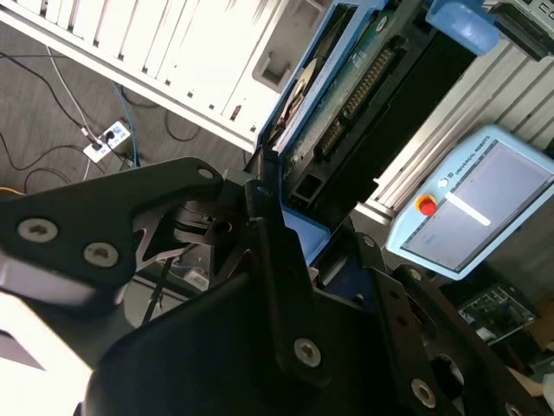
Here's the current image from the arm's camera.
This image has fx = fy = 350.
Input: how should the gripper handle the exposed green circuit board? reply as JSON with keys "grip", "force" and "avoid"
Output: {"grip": "hold by the board edges or its surrounding frame", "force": "light", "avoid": "pressing on the components or connector pins"}
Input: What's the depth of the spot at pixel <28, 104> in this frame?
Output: 1.427 metres
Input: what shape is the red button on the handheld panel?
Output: Round
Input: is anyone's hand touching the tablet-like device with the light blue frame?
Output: No, nobody's touching it.
